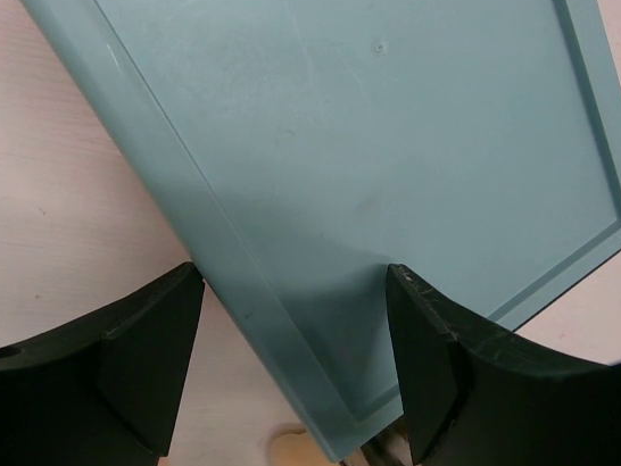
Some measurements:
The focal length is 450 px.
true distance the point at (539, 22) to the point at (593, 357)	35.8 cm
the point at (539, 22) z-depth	14.5 cm
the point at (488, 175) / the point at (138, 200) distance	19.3 cm
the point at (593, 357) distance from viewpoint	39.9 cm
